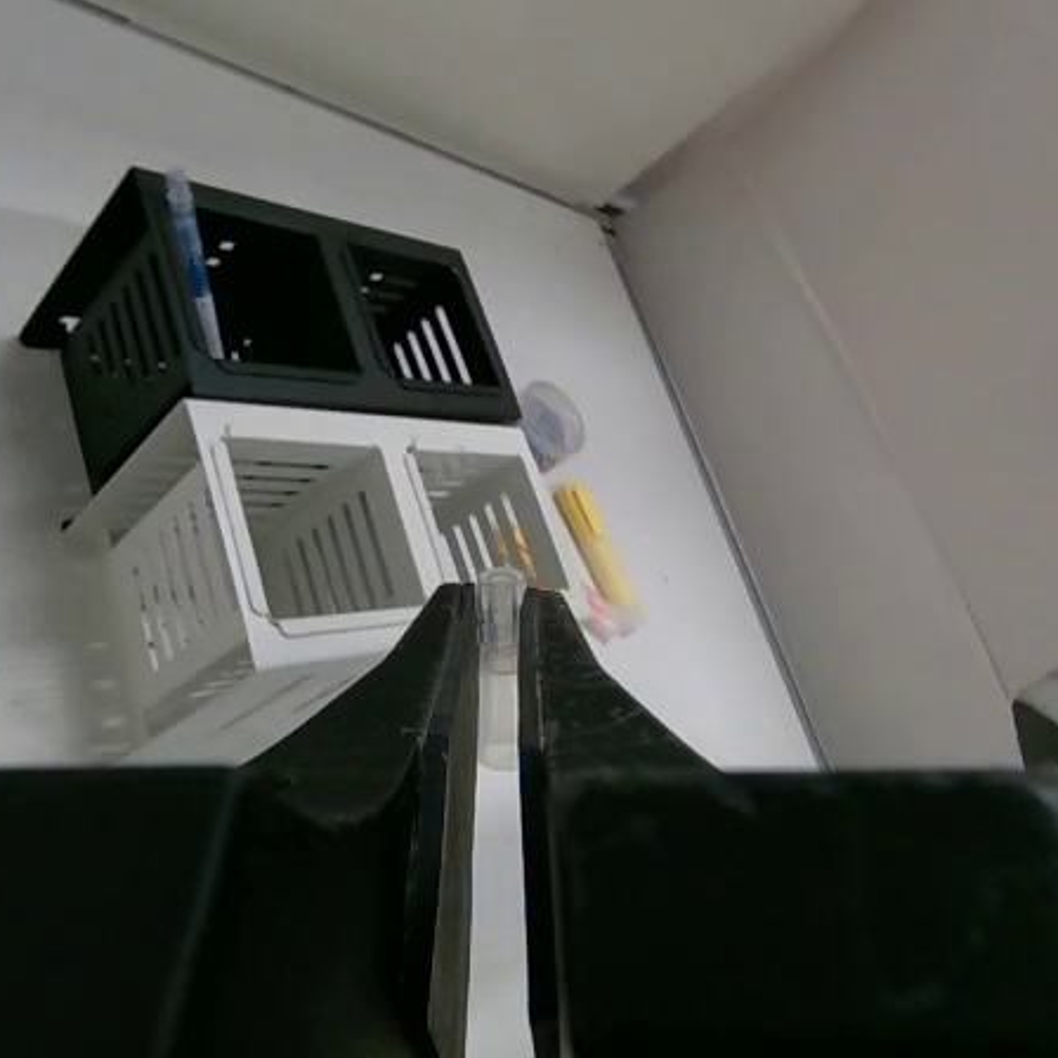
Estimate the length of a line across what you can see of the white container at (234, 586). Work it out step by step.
Real span ~ 20.8 cm
Opposite edges: (111, 627), (523, 442)
Span in pixels = sqrt((523 - 111)**2 + (627 - 442)**2) = 452 px
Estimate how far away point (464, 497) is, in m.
0.485
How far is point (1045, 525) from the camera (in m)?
0.767
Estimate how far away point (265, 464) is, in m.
0.374
